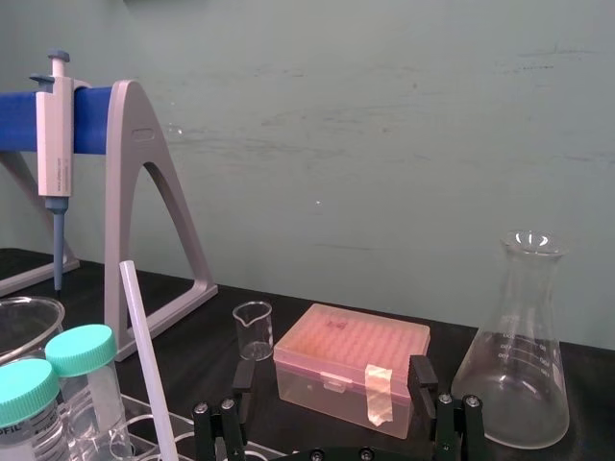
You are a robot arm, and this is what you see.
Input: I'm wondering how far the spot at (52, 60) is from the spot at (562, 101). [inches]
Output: 25.1 inches
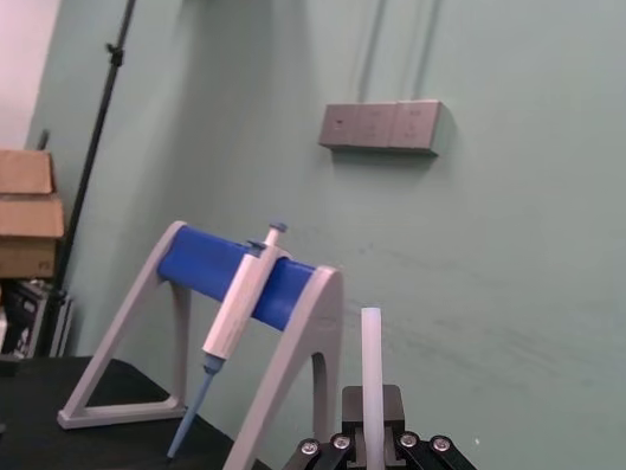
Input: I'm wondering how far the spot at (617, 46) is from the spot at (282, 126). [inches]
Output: 27.1 inches
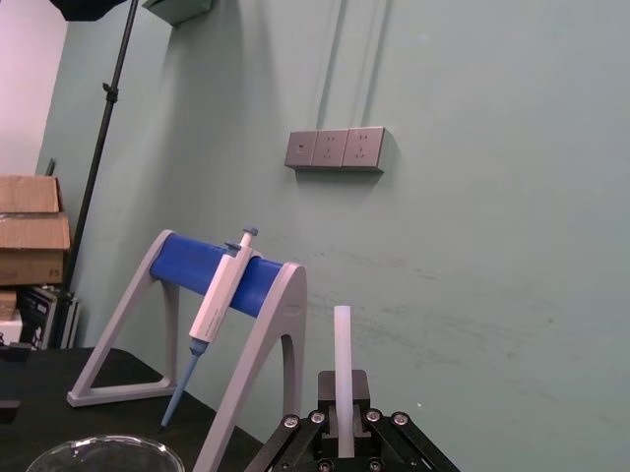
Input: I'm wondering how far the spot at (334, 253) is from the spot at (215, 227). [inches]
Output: 17.5 inches
